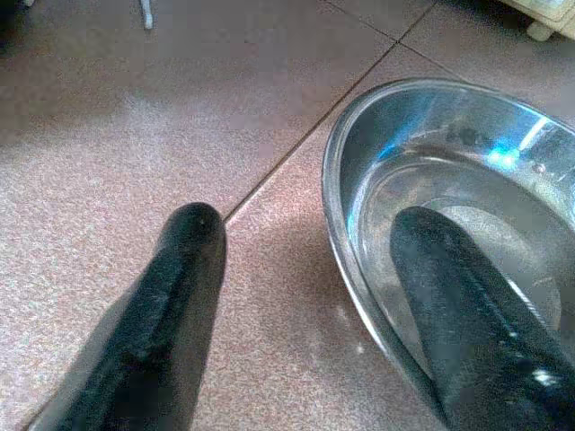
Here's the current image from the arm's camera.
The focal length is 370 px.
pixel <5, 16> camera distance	5.5 inches
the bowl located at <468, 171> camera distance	7.4 inches
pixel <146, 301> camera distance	2.4 inches
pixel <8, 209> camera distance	4.5 inches
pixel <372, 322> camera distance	2.8 inches
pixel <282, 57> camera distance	7.8 inches
